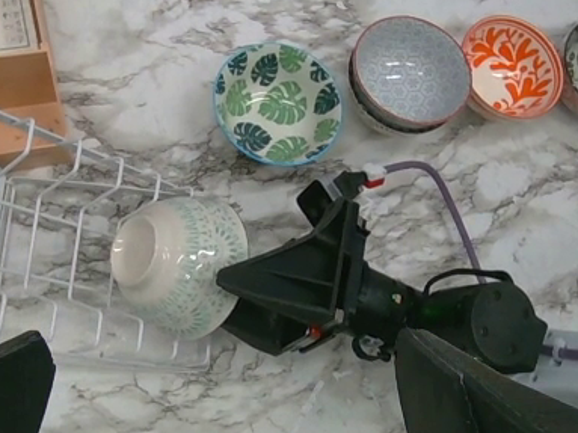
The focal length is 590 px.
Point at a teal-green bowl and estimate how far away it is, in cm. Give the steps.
Position in the image: (278, 103)
Endpoints: (215, 104), (341, 104)
Apparent size = 341 − 215 = 126 px
Actual size ≈ 11.9 cm
Distance from the camera = focal length × actual size / apparent size = 590 × 11.9 / 126 = 55.7 cm
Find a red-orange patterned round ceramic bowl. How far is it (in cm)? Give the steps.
Position in the image: (515, 64)
Endpoints: (505, 17), (522, 118)
Apparent size = √((522 − 505)² + (118 − 17)²) = 102 px
Actual size ≈ 11.1 cm
Distance from the camera = focal length × actual size / apparent size = 590 × 11.1 / 102 = 64.2 cm
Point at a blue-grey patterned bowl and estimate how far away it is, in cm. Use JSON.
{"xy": [412, 73], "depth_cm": 57.6}
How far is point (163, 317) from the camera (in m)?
0.425
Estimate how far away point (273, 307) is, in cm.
40.2
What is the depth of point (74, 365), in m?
0.515
